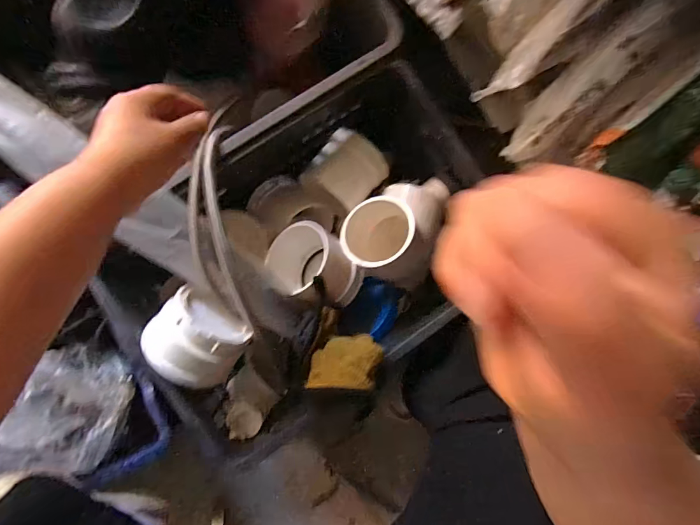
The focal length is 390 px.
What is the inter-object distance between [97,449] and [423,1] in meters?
0.693

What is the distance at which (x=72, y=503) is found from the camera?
424 millimetres

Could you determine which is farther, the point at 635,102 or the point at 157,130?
the point at 635,102

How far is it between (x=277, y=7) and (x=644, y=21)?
1.465 feet

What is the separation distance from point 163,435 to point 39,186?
43.3 cm

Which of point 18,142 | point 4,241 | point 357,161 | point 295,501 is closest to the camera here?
point 4,241

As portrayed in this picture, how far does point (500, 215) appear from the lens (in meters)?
0.097

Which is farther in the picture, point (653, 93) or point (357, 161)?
point (357, 161)

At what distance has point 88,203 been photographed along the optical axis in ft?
0.837

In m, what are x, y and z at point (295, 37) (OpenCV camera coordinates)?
(-0.081, -0.333, 0.576)

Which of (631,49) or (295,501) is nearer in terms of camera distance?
(631,49)

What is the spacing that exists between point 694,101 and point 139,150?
1.498 ft

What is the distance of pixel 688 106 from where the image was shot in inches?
13.28

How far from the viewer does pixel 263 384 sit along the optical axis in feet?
1.819

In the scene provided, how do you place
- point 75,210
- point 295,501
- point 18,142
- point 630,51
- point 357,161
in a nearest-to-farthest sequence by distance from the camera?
point 75,210
point 630,51
point 18,142
point 357,161
point 295,501

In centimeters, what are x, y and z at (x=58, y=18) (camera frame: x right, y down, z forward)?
(-33.8, -28.2, 45.2)

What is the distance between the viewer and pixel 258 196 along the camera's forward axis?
62.6cm

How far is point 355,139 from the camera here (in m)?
0.575

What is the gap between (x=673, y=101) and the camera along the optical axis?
0.333 metres

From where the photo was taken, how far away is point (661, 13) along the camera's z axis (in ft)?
1.102

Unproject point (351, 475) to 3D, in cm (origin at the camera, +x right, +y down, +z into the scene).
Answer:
(0.4, 40.7, 74.6)

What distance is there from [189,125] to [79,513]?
424mm

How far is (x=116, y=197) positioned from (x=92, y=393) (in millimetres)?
400
